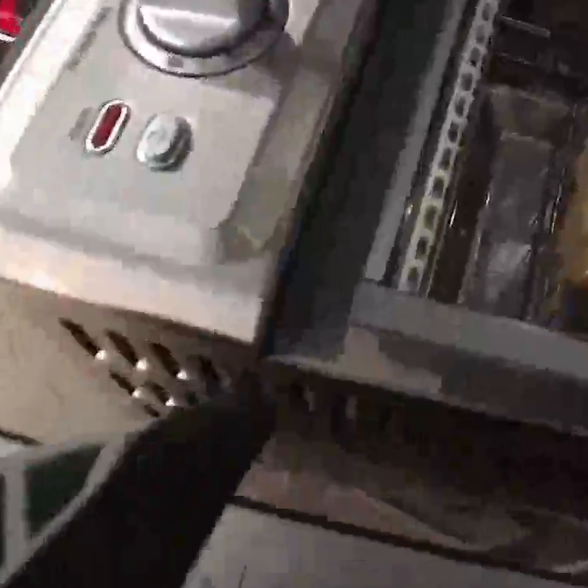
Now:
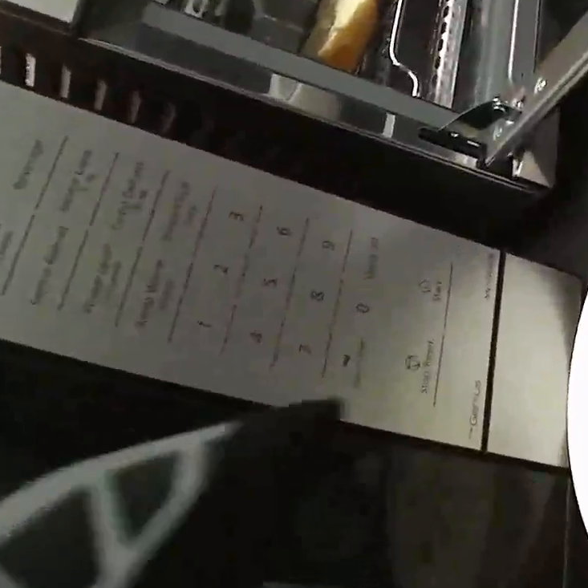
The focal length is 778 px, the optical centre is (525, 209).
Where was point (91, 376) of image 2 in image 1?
out of view
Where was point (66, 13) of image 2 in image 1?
[246, 328]
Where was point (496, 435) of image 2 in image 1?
out of view
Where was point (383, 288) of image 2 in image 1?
out of view
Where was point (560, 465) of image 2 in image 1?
out of view
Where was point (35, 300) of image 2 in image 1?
out of view
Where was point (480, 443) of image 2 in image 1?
out of view
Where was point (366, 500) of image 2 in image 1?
out of view
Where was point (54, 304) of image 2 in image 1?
out of view
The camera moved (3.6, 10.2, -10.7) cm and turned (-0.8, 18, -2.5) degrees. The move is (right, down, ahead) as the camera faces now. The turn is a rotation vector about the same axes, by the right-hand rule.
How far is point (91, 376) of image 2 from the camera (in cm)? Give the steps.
Same point in image 1: out of view, so can't triangulate
Depth by eye ~ 23.0 cm
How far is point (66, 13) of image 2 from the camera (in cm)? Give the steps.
Same point in image 1: (246, 328)
Lens distortion: too large to triangulate
Depth by eye ~ 28.3 cm
